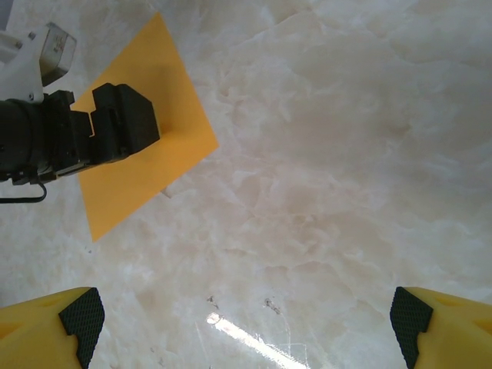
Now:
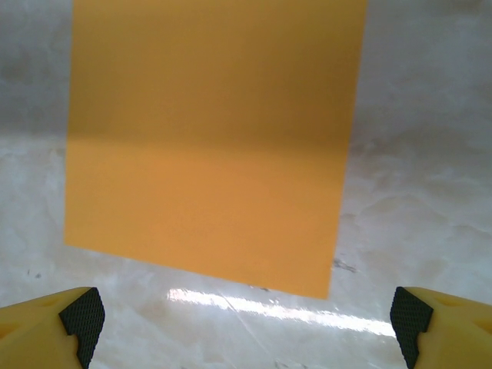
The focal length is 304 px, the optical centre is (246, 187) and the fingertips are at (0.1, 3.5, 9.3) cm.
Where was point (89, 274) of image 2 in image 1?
[117, 261]
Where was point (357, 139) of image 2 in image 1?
[300, 212]
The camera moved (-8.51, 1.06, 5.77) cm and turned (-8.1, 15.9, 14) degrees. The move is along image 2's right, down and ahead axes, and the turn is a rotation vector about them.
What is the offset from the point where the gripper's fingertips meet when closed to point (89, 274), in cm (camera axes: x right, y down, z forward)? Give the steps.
Match in image 1: (117, 261)
Lens distortion: small
Corrected for the turn = (117, 261) rotated by (8.1, -15.9, -14) degrees = (30, 269)
Parallax in x = 30 - 89 = -59 px
Pixels from centre = 30 - 246 = -216 px
Depth = (focal length · move right - pixels from centre · move ahead) / parallax = (304 · (-8.51) - (-216) · 5.77) / (-59) = (-2587.04 - (-1246.32)) / (-59) = -1340.72 / (-59) = 22.7 cm
Right of the camera = (x - centre x) · depth / focal length = (89 - 246) · 22.7 / 304 = -11.7 cm
Down from the camera = (y - centre y) · depth / focal length = (274 - 187) · 22.7 / 304 = 6.5 cm
From the fingertips = (right, down, depth) - fingertips = (-11.7, 6.5, 22.7) - (0.1, 3.5, 9.3) = (-11.8, 3.0, 13.4) cm
Between the fingers? no
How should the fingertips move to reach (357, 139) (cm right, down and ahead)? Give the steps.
Match in image 1: (300, 212)
Lens distortion: small
Corrected for the turn = (300, 212) rotated by (8.1, -15.9, -14) degrees = (215, 166)
Parallax in x = 215 - 357 = -142 px
Pixels from centre = 215 - 246 = -31 px
Depth = (focal length · move right - pixels from centre · move ahead) / parallax = (304 · (-8.51) - (-31) · 5.77) / (-142) = (-2587.04 - (-178.87)) / (-142) = -2408.17 / (-142) = 17.0 cm
Right of the camera = (x - centre x) · depth / focal length = (357 - 246) · 17.0 / 304 = 6.2 cm
Down from the camera = (y - centre y) · depth / focal length = (139 - 187) · 17.0 / 304 = -2.7 cm
From the fingertips = (right, down, depth) - fingertips = (6.2, -2.7, 17.0) - (0.1, 3.5, 9.3) = (6.1, -6.2, 7.7) cm
Between the fingers? no
